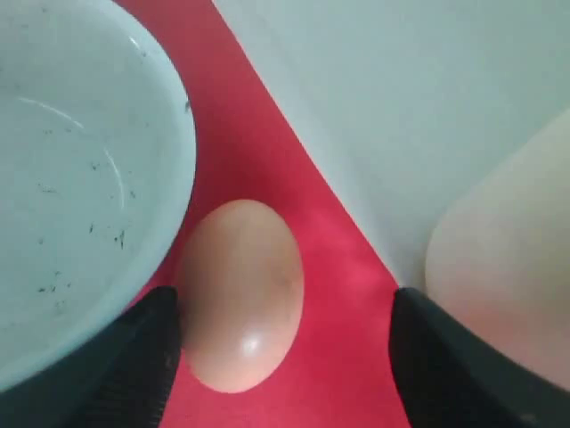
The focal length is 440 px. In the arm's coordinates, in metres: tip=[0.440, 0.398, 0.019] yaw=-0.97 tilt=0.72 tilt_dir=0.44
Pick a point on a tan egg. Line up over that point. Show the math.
Tan egg: at (239, 295)
Going straight down, the gripper lands at: (286, 321)
Gap right in the image ≈ -0.014 m
Gap up in the image ≈ 0.006 m
Image right, in the arm's axes = (cos(yaw), sin(yaw)) = (cos(-0.97), sin(-0.97)) = (0.565, -0.825)
Image up, in the arm's axes = (-sin(yaw), cos(yaw)) = (0.825, 0.565)
Move = gap right × image right + gap up × image up = -0.014 × (0.565, -0.825) + 0.006 × (0.825, 0.565) = (-0.003, 0.015) m
New position = tip + move = (0.440, 0.398) + (-0.003, 0.015) = (0.437, 0.413) m
Distance to move = √((-0.003)² + 0.015²) = 0.015 m
Lined up before the move (within 0.02 m)? 0.015 < 0.02, so yes
